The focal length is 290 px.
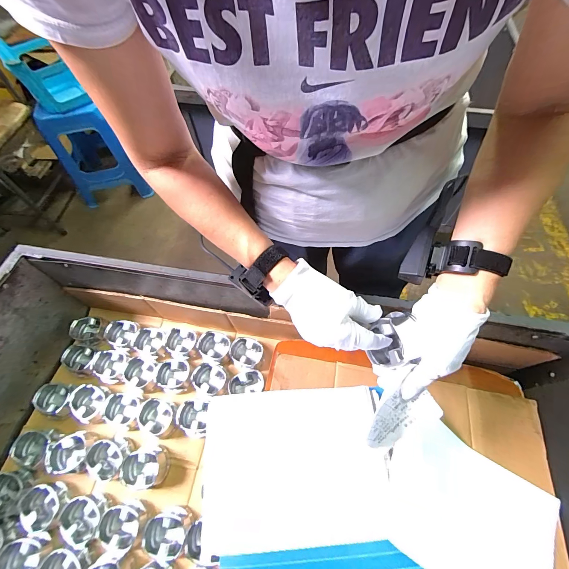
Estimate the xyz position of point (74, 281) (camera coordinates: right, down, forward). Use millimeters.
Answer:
(-485, -6, 663)

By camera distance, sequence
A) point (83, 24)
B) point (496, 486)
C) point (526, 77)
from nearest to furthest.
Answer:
point (83, 24) < point (526, 77) < point (496, 486)

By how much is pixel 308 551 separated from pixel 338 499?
82 millimetres

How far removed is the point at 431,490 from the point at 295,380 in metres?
0.288

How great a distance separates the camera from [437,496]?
18.62 inches

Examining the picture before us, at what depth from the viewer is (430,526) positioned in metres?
0.442

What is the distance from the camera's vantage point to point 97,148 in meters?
1.706

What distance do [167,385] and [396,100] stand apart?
64.1 centimetres

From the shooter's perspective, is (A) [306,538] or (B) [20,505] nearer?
(A) [306,538]

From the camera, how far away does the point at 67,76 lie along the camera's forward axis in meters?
1.184

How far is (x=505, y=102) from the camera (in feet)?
0.927

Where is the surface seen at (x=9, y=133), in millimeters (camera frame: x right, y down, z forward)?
(-1099, -603, 1147)

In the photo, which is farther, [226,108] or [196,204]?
[196,204]

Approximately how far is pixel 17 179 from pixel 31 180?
0.225 ft

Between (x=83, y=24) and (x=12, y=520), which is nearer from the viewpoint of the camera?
(x=83, y=24)

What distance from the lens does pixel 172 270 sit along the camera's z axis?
54.7 cm

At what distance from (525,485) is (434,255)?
482 millimetres

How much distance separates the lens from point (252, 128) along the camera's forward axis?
23.8 cm

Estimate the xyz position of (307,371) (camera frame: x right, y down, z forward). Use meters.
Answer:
(0.049, 0.184, 0.607)

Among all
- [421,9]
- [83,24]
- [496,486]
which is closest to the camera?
[421,9]

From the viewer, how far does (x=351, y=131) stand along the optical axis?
0.236m

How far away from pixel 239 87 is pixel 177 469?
0.660m

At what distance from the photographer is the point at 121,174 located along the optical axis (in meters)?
1.494
